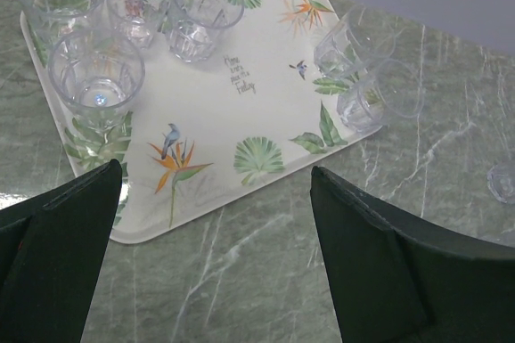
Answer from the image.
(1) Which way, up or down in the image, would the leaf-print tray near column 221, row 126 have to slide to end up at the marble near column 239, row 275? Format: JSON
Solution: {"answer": "down"}
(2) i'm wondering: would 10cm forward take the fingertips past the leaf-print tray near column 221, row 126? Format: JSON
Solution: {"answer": false}
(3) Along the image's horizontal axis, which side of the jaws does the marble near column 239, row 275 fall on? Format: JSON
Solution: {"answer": "right"}
